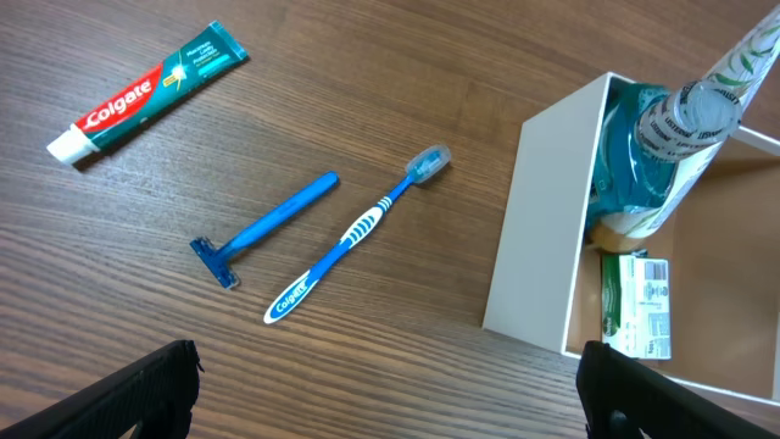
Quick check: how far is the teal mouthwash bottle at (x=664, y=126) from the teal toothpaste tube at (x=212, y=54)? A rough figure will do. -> approximately 12 in
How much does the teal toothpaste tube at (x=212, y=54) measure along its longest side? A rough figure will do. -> approximately 6 in
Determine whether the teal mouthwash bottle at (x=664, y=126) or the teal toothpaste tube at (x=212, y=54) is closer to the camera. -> the teal mouthwash bottle
